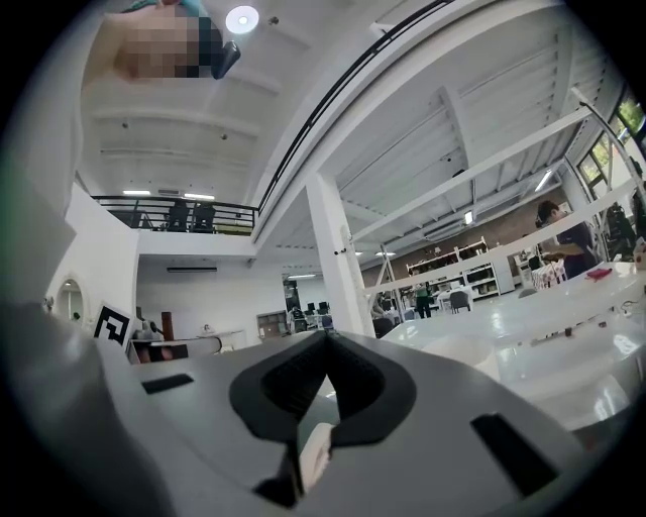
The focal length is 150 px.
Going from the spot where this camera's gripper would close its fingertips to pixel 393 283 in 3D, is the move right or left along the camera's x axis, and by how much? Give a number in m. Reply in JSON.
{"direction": "right", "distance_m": 0.444}

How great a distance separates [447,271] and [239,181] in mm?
7167

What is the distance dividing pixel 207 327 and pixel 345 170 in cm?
451.1

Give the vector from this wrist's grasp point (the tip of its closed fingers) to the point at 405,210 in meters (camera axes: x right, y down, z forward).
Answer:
(0.497, -0.338, 0.739)

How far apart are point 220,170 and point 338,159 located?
587.4 cm

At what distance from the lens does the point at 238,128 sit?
11.546 ft

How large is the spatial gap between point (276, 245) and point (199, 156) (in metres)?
4.609

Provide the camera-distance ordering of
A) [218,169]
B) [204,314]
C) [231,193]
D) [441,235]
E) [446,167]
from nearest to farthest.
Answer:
[446,167]
[204,314]
[441,235]
[218,169]
[231,193]

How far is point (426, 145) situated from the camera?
143.4 centimetres

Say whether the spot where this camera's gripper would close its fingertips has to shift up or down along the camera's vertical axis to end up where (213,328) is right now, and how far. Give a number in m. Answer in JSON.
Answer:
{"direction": "down", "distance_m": 1.767}

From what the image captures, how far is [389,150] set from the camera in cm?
151.8

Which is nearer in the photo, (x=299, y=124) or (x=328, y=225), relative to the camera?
(x=328, y=225)

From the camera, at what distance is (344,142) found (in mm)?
1126

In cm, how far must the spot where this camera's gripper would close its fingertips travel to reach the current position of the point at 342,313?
108.5

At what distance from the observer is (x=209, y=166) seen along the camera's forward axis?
4.392 metres

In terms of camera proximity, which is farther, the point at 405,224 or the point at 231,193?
the point at 231,193

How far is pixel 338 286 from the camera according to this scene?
1.152 m

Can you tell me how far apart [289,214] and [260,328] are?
3.405m

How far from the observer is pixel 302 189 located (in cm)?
163.2

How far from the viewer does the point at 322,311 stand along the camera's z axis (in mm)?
6151

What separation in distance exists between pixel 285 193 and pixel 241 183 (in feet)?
17.028

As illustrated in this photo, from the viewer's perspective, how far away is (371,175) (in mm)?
1906

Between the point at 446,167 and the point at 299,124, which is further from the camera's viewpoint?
the point at 299,124

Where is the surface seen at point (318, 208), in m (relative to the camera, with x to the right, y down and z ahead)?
(-0.057, -0.447, 1.361)

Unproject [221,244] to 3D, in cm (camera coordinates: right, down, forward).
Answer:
(-222.6, -26.9, 293.4)

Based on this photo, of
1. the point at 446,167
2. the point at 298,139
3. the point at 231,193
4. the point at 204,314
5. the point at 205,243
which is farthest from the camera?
the point at 231,193

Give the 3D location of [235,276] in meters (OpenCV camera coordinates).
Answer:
(-2.502, 0.531, 3.931)
